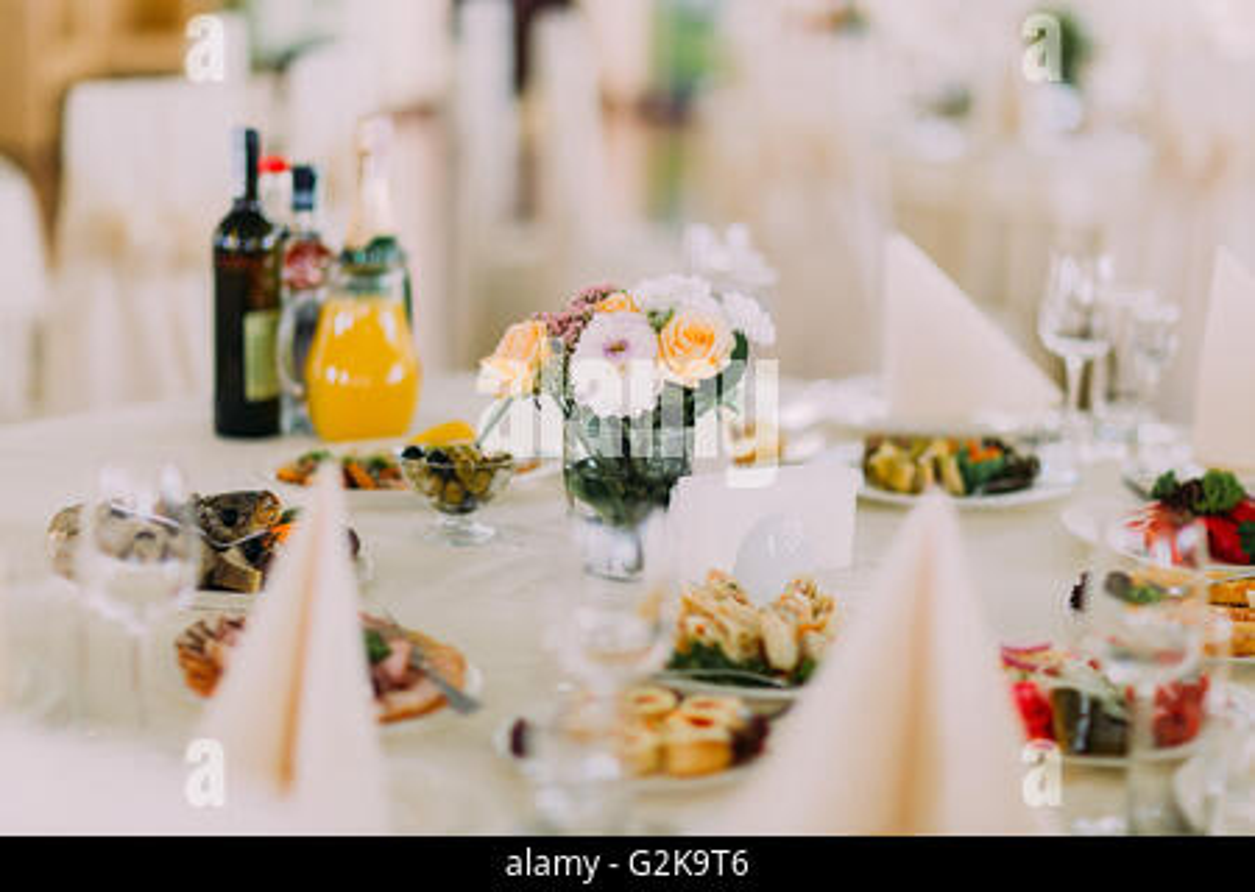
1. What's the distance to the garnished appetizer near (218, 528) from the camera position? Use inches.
85.3
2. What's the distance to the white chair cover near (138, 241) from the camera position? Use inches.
158.7
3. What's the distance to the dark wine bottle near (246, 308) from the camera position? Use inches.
102.0
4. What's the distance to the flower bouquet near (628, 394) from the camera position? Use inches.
84.5
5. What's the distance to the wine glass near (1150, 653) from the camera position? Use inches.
70.7
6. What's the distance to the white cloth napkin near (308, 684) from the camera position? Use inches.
66.8
